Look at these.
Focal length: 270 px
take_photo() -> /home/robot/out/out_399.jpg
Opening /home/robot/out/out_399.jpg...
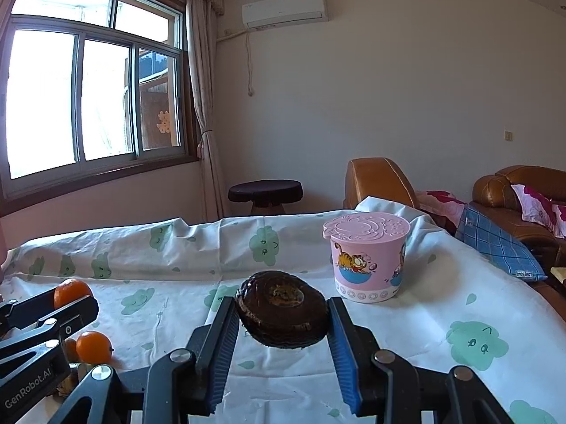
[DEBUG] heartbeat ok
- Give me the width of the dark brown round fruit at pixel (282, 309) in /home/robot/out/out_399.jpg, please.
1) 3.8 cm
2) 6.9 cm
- 1
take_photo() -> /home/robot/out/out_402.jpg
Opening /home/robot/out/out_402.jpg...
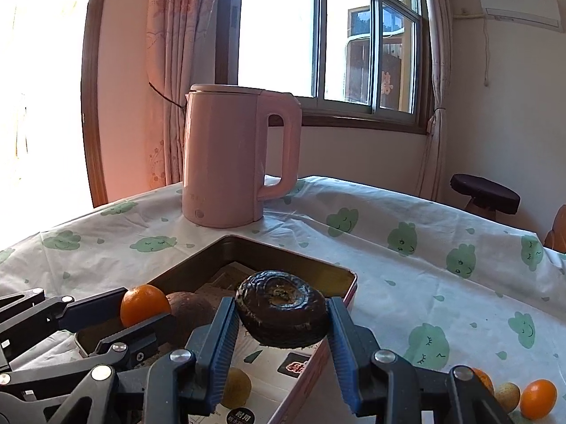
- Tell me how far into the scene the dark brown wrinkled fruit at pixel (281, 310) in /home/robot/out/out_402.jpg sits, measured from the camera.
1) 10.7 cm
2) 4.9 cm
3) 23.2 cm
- 1
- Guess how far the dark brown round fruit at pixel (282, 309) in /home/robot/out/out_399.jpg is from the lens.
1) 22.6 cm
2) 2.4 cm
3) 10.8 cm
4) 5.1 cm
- 3
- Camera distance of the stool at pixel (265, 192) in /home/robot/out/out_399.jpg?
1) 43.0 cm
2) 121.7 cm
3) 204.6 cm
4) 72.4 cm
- 3
